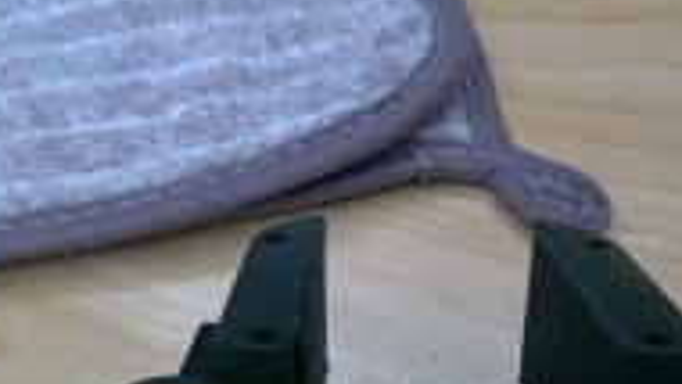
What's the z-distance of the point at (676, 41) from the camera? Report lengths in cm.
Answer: 18.6 cm
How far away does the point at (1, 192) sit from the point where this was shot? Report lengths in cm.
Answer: 16.4 cm
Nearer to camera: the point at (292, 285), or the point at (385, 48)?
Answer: the point at (292, 285)
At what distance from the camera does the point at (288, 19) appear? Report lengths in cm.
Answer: 18.6 cm
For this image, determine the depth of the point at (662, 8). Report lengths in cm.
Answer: 19.4 cm
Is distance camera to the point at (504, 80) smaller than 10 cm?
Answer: nope
